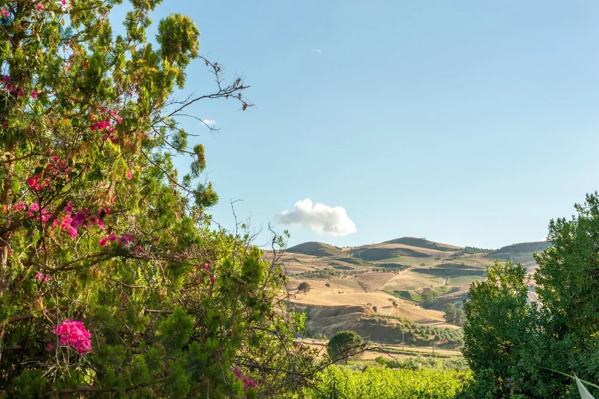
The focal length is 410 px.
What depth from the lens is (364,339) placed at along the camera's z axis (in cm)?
4772

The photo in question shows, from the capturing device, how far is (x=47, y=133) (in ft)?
10.1

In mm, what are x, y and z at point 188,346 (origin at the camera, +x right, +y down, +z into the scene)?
(-769, 1024, 2826)

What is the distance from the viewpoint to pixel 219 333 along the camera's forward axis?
10.7ft

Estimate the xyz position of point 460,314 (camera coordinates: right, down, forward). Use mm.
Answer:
(26853, 19216, 67625)

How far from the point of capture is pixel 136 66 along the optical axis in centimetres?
352

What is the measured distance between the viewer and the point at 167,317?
3424mm

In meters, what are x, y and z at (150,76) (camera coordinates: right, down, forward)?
(-1.20, -1.00, 3.29)

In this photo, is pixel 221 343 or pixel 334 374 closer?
pixel 221 343

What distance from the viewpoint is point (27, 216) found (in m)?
2.94

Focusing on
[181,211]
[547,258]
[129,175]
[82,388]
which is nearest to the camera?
[82,388]

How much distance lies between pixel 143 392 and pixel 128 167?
5.09 ft

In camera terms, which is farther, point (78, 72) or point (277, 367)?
point (277, 367)

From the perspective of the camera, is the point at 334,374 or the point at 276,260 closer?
the point at 276,260

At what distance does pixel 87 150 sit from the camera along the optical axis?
10.1ft

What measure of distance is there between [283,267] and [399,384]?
501cm

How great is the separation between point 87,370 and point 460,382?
7.41 m

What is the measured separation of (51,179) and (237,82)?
74.1 inches

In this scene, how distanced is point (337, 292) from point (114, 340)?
79.1 m

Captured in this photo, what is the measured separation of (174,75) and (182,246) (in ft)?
4.66

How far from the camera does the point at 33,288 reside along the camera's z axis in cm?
315

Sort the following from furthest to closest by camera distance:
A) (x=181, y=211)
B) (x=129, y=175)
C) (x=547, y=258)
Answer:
(x=547, y=258) > (x=181, y=211) > (x=129, y=175)

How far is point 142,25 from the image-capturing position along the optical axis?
4418 millimetres
